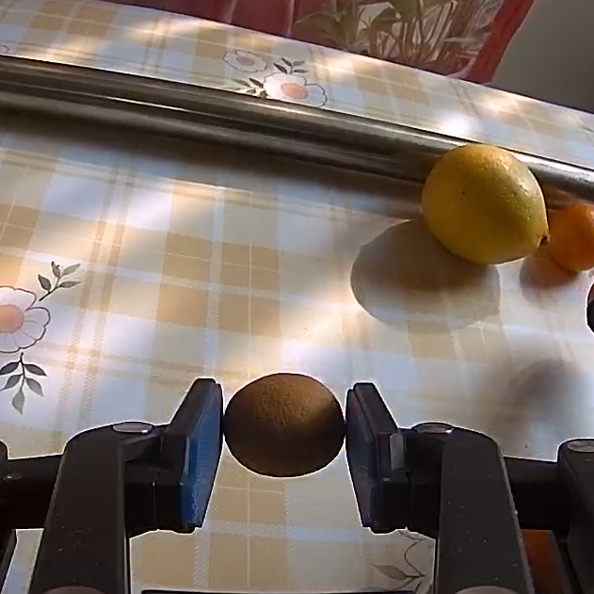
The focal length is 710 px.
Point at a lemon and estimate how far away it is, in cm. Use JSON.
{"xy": [483, 202], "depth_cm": 31.1}
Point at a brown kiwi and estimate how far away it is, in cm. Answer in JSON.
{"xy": [284, 424], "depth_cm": 13.5}
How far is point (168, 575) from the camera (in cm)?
19.6
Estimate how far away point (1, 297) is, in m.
0.256
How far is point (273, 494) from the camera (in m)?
0.225
